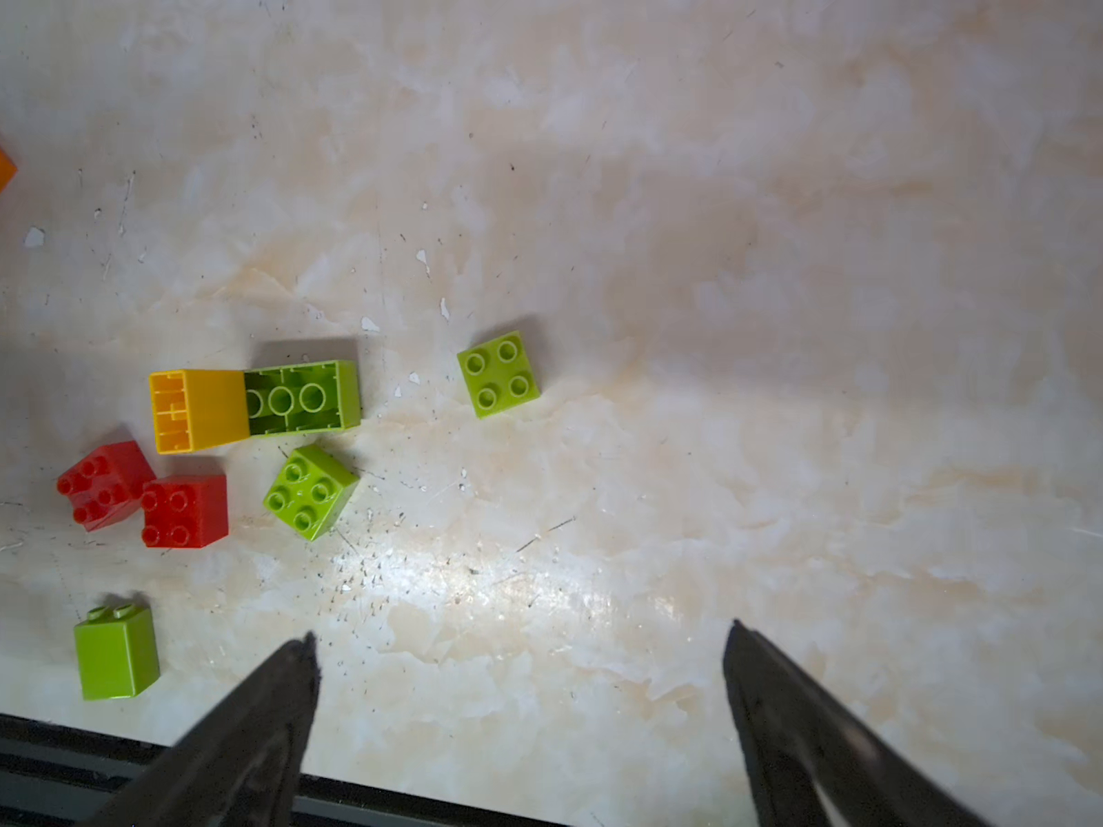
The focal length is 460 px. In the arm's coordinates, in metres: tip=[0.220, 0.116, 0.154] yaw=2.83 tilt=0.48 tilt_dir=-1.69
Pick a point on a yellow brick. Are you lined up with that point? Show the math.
Yellow brick: pixel (198, 400)
Going straight down, the gripper lands at: (550, 504)
Error right in the picture ~ -0.145 m
Error up in the picture ~ 0.049 m
Picture right, in the arm's axes = (cos(yaw), sin(yaw)) = (cos(2.83), sin(2.83)) = (-0.952, 0.307)
Picture up, in the arm's axes = (-sin(yaw), cos(yaw)) = (-0.307, -0.952)
Move = error right * picture right + error up * picture up = -0.145 * (-0.952, 0.307) + 0.049 * (-0.307, -0.952) = (0.123, -0.091) m
New position = tip + move = (0.220, 0.116) + (0.123, -0.091) = (0.343, 0.025) m
Length of the move = sqrt(0.123**2 + (-0.091)**2) = 0.153 m
Lined up (within 0.02 m)? 0.153 >= 0.02, so no
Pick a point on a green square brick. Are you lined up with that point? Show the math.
Green square brick: pixel (115, 635)
Going straight down, the gripper lands at: (550, 504)
Error right in the picture ~ -0.231 m
Error up in the picture ~ -0.069 m
Picture right, in the arm's axes = (cos(yaw), sin(yaw)) = (cos(2.83), sin(2.83)) = (-0.952, 0.307)
Picture up, in the arm's axes = (-sin(yaw), cos(yaw)) = (-0.307, -0.952)
Move = error right * picture right + error up * picture up = -0.231 * (-0.952, 0.307) + (-0.069) * (-0.307, -0.952) = (0.241, -0.005) m
New position = tip + move = (0.220, 0.116) + (0.241, -0.005) = (0.461, 0.111) m
Length of the move = sqrt(0.241**2 + (-0.005)**2) = 0.241 m
Lined up (within 0.02 m)? 0.241 >= 0.02, so no
